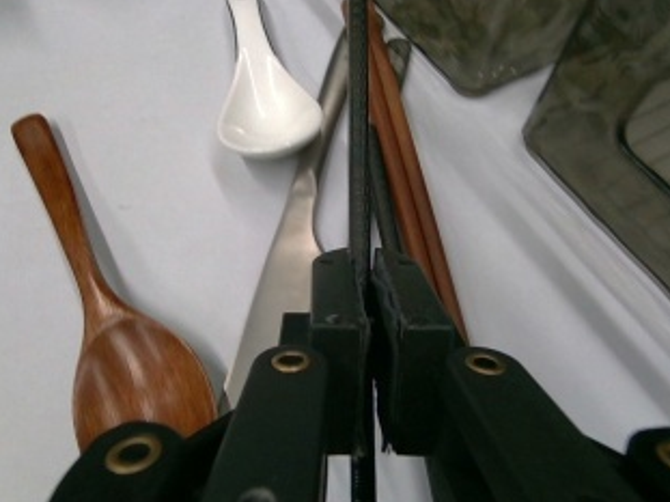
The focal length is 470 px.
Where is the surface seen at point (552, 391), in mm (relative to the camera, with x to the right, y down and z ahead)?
(67, 43, 147)

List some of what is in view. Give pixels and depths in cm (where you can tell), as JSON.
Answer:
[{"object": "thin black chopstick", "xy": [356, 123]}, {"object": "white ceramic soup spoon", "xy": [263, 100], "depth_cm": 19.7}, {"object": "steel fork", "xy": [289, 261], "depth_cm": 16.8}, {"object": "brown wooden spoon", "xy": [121, 358], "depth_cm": 14.0}]

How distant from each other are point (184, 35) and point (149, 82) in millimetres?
36

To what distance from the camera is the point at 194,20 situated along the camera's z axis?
0.24 meters

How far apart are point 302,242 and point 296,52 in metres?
0.11

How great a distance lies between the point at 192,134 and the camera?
20.4cm

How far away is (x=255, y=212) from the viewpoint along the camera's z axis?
18.2cm

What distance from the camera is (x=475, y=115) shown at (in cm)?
20.5

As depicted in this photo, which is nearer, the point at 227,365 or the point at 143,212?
the point at 227,365

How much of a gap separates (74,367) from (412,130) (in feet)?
0.52

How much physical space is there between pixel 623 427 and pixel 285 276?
0.374ft

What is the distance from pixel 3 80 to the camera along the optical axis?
0.23 m

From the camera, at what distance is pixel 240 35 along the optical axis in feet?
0.71

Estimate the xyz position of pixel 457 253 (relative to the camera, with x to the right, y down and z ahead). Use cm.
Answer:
(4.4, 0.1, 17.1)

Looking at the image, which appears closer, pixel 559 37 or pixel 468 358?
pixel 468 358

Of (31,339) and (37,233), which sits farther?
(37,233)

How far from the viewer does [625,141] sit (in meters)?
0.15

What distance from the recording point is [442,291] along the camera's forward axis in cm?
15.8
